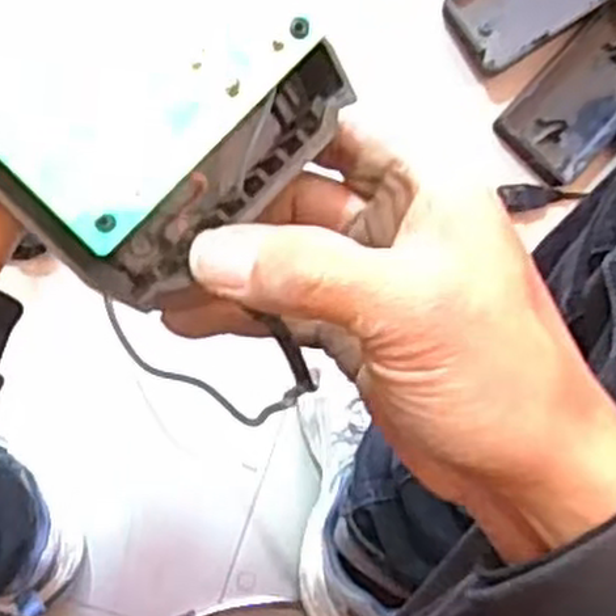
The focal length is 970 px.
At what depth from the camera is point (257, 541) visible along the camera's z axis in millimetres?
807

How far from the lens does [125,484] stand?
0.78 m

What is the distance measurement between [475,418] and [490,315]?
0.03 m

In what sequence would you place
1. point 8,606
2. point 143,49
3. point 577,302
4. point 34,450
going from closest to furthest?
1. point 143,49
2. point 577,302
3. point 8,606
4. point 34,450

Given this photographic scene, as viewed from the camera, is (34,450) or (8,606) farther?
(34,450)

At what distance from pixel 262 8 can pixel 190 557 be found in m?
0.61

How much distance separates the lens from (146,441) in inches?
30.74

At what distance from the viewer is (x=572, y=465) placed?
27.2 cm

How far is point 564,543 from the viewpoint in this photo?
28.4 centimetres

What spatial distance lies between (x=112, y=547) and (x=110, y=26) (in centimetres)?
60.2

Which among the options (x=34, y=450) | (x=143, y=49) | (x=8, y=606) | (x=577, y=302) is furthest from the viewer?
(x=34, y=450)

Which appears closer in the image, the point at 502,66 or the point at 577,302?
the point at 577,302

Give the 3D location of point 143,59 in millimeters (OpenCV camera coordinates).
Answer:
(-44, -66, 255)

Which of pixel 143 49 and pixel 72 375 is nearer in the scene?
pixel 143 49

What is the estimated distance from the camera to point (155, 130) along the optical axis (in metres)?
0.26

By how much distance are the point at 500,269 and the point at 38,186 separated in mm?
129

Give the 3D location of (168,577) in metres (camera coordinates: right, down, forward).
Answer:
(-0.115, 0.222, 0.795)

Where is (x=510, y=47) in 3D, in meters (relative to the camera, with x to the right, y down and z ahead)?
(0.171, -0.220, 0.830)

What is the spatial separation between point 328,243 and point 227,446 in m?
0.55

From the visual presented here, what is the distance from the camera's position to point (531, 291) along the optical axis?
28.0 cm

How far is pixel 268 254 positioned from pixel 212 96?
0.04m

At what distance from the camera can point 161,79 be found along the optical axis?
256mm

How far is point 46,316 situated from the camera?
2.409 ft
